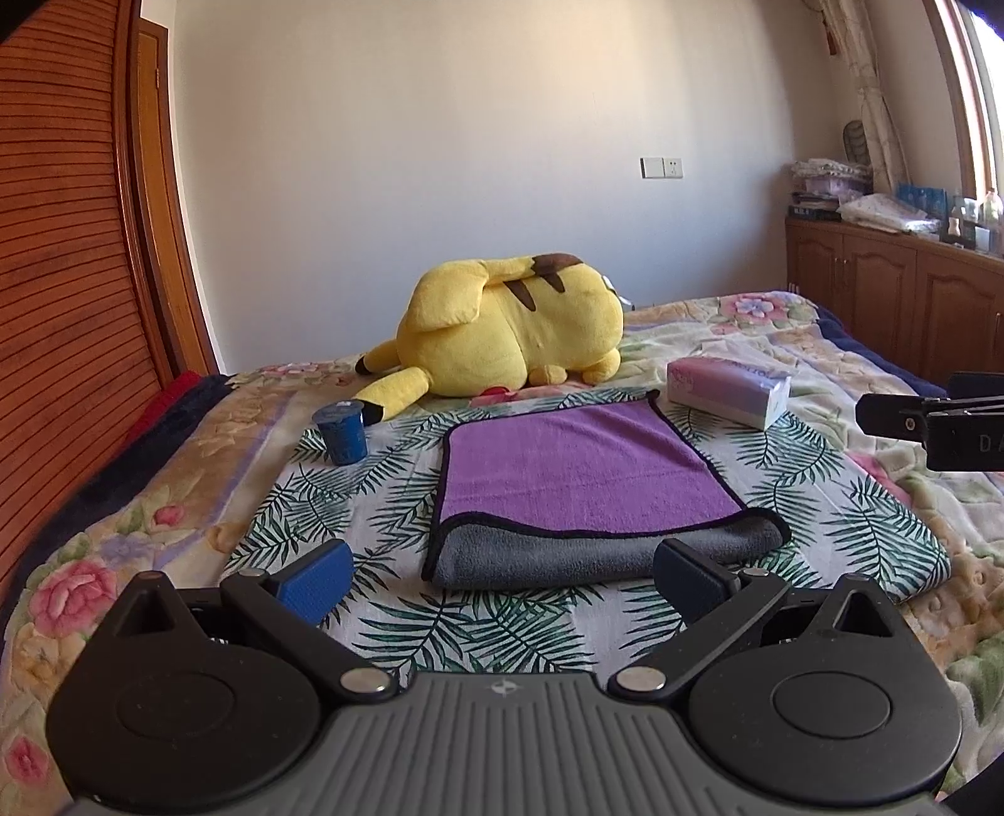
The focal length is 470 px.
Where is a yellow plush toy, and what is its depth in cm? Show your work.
Pixel: (518, 321)
Endpoints: (472, 259), (495, 386)
Apparent size = √((495 − 472)² + (386 − 259)²) = 129 px
Physical size ≈ 21.3 cm
Distance = focal length × physical size ÷ apparent size = 470 × 21.3 ÷ 129 = 77.6 cm
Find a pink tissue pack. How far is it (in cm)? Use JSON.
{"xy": [740, 392], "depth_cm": 51.8}
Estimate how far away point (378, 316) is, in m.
1.73
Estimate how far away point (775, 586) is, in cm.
8.4
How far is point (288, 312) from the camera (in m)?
1.68
